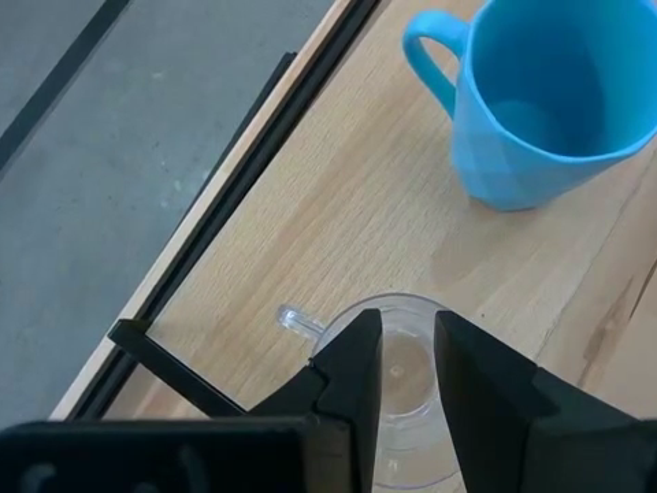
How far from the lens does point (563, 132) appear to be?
0.792ft

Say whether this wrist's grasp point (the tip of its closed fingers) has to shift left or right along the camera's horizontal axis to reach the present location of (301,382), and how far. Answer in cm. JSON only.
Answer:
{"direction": "left", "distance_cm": 2.4}

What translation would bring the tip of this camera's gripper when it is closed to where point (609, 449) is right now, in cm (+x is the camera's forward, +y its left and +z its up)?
(-6.9, -0.6, 0.1)

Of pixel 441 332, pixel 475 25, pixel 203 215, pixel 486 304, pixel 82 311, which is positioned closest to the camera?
pixel 441 332

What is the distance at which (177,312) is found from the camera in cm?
26.9

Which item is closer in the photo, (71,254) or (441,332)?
(441,332)

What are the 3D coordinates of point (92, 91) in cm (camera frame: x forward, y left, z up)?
(135.3, 68.5, 45.3)

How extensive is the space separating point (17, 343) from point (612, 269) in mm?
1363

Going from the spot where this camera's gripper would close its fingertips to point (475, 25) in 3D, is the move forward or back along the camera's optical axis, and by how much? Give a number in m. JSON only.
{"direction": "forward", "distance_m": 0.073}

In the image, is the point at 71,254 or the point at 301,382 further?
the point at 71,254

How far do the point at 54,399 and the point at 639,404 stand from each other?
1272mm

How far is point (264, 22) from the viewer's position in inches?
52.30

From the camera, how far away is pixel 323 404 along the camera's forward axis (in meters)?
0.062

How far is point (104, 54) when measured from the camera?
137.8cm

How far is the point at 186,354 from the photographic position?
0.869ft

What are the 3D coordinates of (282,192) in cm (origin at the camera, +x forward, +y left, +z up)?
(27.5, 2.7, 3.3)

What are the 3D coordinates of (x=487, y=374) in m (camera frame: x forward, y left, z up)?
(0.069, -0.026, -0.020)

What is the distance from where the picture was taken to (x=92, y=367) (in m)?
0.401

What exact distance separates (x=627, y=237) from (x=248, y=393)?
360 mm

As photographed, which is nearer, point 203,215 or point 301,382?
point 301,382

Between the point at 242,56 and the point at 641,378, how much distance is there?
1.269 m

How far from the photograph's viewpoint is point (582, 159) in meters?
0.160

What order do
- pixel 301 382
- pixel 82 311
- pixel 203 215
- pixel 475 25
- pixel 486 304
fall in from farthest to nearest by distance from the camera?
pixel 82 311
pixel 203 215
pixel 486 304
pixel 475 25
pixel 301 382

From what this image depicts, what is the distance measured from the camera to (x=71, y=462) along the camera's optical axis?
3.7cm

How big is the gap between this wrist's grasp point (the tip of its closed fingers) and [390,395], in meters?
0.143

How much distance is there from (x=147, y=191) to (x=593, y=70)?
1.219 meters

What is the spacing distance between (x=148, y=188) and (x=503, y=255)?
1.172m
